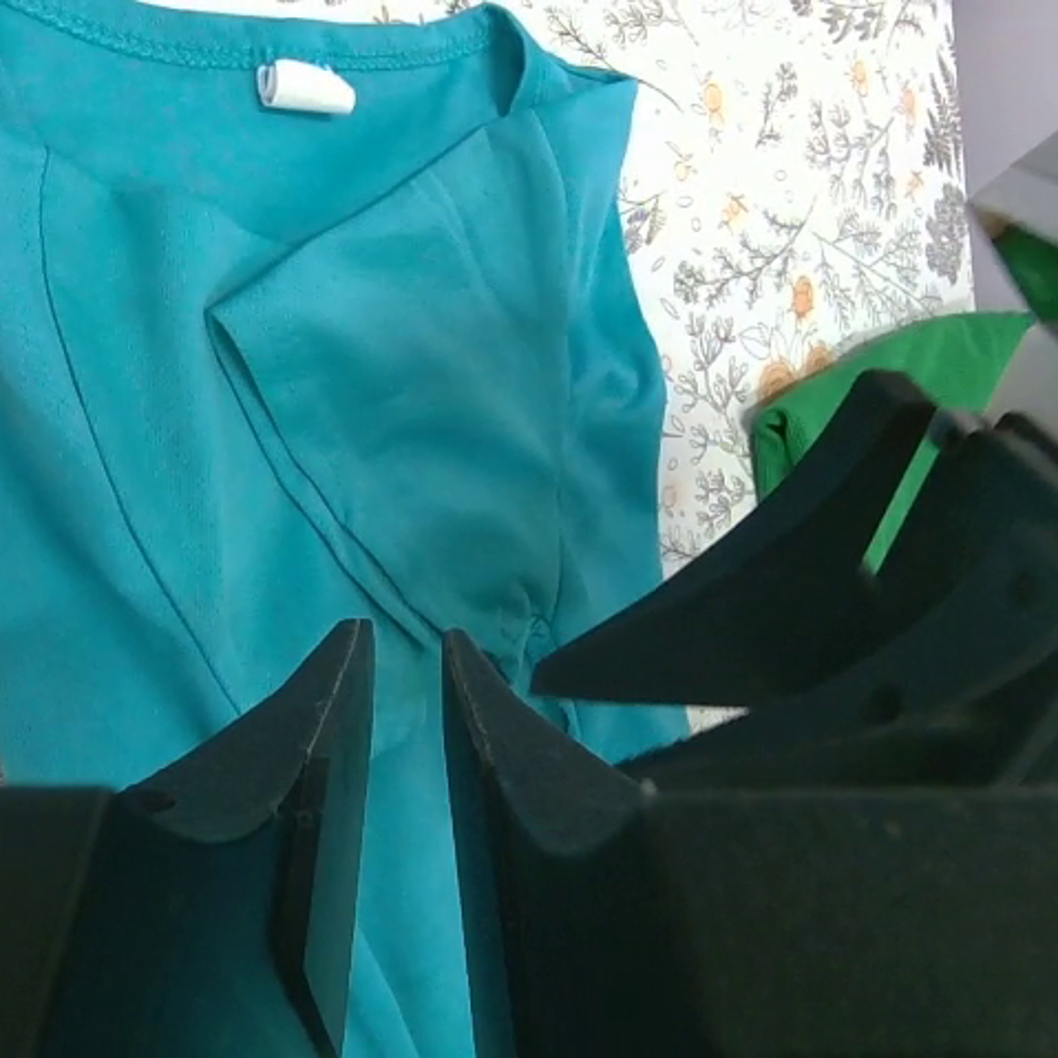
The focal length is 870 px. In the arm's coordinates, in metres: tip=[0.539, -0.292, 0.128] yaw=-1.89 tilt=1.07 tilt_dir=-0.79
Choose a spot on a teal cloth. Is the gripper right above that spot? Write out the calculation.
Teal cloth: pixel (213, 376)
Spot straight below the gripper: (205, 616)
Gap right in the image ≈ 0.006 m
Gap up in the image ≈ 0.060 m
Image right, in the arm's axes = (cos(yaw), sin(yaw)) = (cos(-1.89), sin(-1.89)) = (-0.314, -0.949)
Image up, in the arm's axes = (-sin(yaw), cos(yaw)) = (0.949, -0.314)
Move = gap right × image right + gap up × image up = 0.006 × (-0.314, -0.949) + 0.060 × (0.949, -0.314) = (0.055, -0.025) m
Target = tip + move = (0.539, -0.292) + (0.055, -0.025) = (0.594, -0.317) m
Length of the move = √(0.055² + (-0.025)²) = 0.060 m
Lined up (within 0.02 m)? 0.060 ≥ 0.02, so no
